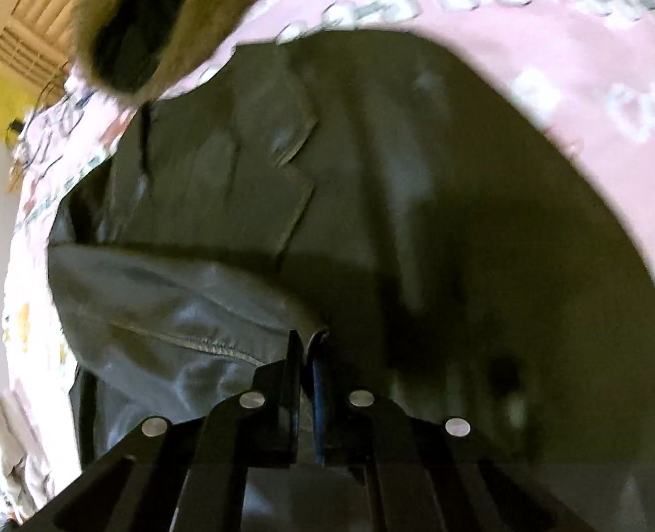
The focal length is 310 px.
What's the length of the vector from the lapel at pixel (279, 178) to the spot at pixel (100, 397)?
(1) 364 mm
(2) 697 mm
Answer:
(1) 364 mm
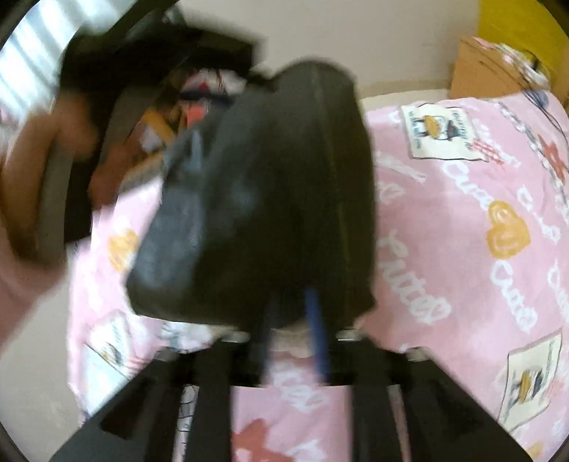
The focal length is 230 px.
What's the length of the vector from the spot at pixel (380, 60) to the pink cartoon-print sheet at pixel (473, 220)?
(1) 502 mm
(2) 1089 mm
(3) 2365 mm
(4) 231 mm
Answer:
(2) 1089 mm
